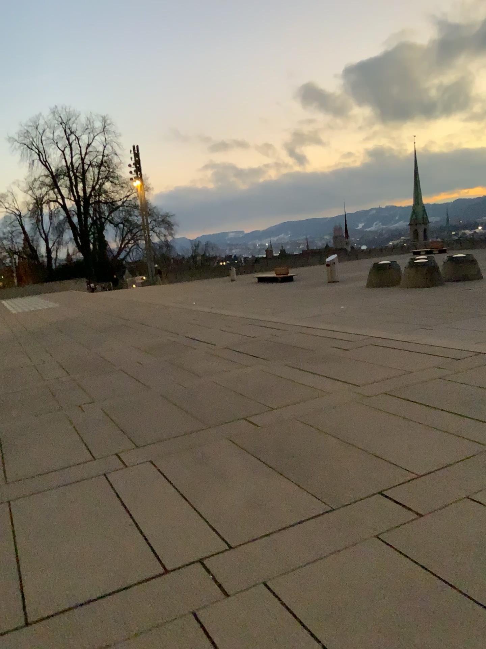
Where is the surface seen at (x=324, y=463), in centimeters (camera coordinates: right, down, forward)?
(64, 113, 417)

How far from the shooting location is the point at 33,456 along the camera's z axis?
4.95 m

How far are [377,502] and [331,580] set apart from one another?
34.0 inches

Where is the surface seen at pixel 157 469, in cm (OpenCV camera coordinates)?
(-70, 124, 443)

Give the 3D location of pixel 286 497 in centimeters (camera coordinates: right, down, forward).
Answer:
(30, 123, 371)

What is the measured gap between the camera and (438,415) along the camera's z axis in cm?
478

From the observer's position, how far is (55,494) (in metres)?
4.13

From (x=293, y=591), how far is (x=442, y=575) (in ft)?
2.46

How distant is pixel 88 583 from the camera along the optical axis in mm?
2969

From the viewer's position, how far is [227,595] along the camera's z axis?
2729mm

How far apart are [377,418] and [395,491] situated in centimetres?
141

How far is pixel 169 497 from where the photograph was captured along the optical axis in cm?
390

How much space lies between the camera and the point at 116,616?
8.78ft

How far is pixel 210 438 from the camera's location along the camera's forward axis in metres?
4.97

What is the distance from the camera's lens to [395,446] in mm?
4316
